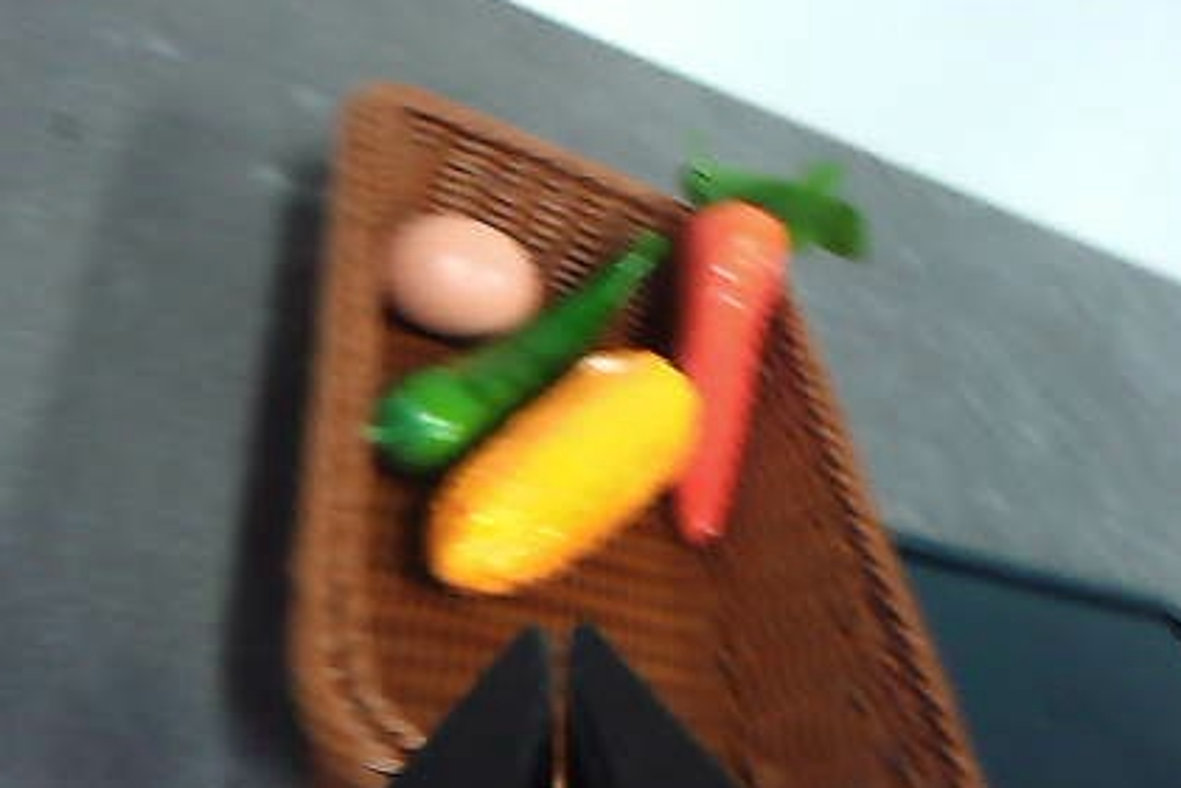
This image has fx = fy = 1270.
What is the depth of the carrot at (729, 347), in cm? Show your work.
Physical span ≈ 12.8 cm
Edges: (719, 538), (737, 205)
Apparent span = √((737 − 719)² + (538 − 205)²) = 333 px
Depth = focal length × physical span / apparent span = 1270 × 12.8 / 333 = 48.8 cm
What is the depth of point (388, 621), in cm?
36.3
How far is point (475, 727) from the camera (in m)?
0.098
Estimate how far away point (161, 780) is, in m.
0.307
